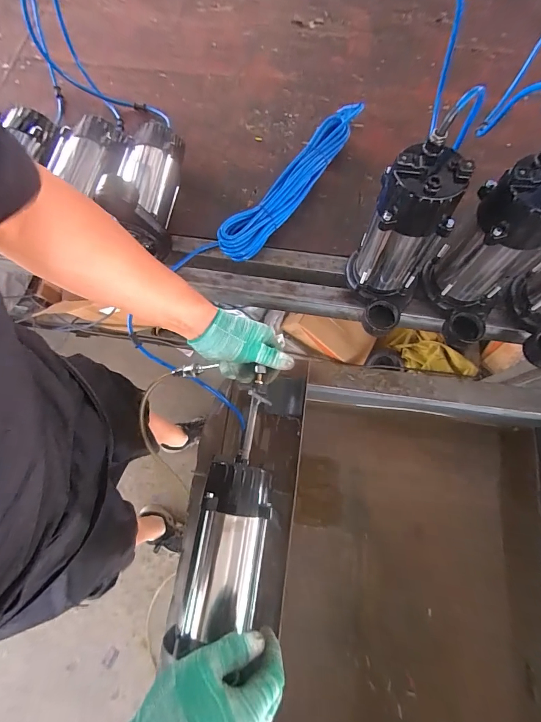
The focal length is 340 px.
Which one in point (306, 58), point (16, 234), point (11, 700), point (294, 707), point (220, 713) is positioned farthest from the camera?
point (11, 700)

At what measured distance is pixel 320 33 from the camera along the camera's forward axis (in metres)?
0.794

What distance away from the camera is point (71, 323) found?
1.274 m

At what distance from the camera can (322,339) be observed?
1216 mm

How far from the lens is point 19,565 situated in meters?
0.316

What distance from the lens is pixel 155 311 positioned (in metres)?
0.429

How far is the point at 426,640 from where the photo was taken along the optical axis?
608 mm

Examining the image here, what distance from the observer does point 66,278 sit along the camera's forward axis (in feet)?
1.227

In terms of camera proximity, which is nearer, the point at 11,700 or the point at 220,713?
the point at 220,713

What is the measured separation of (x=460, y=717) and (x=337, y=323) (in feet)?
3.143

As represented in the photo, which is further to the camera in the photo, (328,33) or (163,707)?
(328,33)

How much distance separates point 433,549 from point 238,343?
0.556 m

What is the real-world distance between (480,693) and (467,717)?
0.135 ft

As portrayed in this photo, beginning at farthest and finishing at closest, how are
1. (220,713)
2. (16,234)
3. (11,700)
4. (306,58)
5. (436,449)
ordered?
(11,700) > (306,58) > (436,449) > (16,234) > (220,713)

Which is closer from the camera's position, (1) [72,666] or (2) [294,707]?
(2) [294,707]

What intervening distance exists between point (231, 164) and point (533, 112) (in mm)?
593

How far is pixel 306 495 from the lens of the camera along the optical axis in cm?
69.0

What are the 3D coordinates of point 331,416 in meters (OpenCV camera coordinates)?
(0.126, 0.114, 0.708)

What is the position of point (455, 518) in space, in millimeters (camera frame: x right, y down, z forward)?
(356, 303, 662)

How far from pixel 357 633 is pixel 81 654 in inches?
40.08

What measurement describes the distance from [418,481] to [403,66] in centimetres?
89.5

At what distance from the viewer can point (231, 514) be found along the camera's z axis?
412 millimetres

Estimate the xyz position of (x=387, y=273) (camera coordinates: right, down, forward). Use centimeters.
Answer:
(18.5, -13.7, 54.3)
